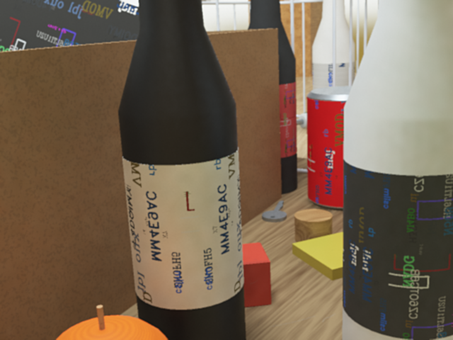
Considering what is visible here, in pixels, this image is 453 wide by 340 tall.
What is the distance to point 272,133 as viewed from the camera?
540 millimetres

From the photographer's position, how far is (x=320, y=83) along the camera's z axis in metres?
0.789

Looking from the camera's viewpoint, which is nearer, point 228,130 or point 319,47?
point 228,130

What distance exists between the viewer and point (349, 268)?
259mm

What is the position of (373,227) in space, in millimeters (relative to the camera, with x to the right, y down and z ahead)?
(63, 25, 240)

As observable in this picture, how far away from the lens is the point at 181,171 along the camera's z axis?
26.1cm

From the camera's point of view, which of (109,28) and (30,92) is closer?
(30,92)

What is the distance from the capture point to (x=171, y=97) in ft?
0.836

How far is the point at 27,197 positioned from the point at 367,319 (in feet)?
0.580

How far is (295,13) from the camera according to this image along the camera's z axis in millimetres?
1689

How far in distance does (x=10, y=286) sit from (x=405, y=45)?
21.8 centimetres

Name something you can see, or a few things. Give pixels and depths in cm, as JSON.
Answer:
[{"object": "key", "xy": [275, 214], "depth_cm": 51.6}]

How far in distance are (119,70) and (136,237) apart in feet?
0.362

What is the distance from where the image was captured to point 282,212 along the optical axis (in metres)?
0.519

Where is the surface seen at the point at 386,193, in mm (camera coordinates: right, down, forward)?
(67, 10, 232)

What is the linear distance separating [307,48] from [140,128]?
1517 mm

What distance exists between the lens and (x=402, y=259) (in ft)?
0.773

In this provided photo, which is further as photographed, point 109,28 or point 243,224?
point 243,224
